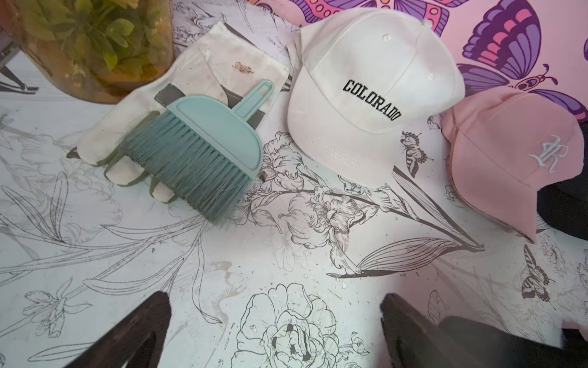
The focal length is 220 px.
> Give me the depth of the spot at pixel (x=139, y=314).
[A] 75 millimetres
[B] 149 millimetres
[A] 75 millimetres
> Distance between the spot at pixel (x=219, y=247) and the spot at pixel (x=57, y=260) please
[A] 135 millimetres
[B] 502 millimetres
[C] 260 millimetres
[D] 70 millimetres
[A] 135 millimetres
> Give me the direct distance from the spot at pixel (x=190, y=201) to the spot at pixel (x=425, y=367).
[A] 199 millimetres
[B] 53 millimetres
[C] 27 millimetres
[D] 103 millimetres
[A] 199 millimetres
> Judging by depth only, is the spot at pixel (x=425, y=367) nearer to the viewer than the spot at pixel (x=57, y=260)?
[A] Yes
[B] No
[A] Yes
> depth of the spot at pixel (x=219, y=247)
[A] 375 millimetres
[B] 222 millimetres
[B] 222 millimetres
> Less than 500 millimetres between the lens and the spot at pixel (x=190, y=201)?
[A] No
[B] Yes
[B] Yes
> How far into the scene is the spot at pixel (x=449, y=347), counting from the camera?
[A] 110 millimetres
[B] 68 millimetres
[B] 68 millimetres
> Camera-to-spot at pixel (x=131, y=55) range?
[A] 203 millimetres
[B] 415 millimetres
[C] 290 millimetres
[A] 203 millimetres
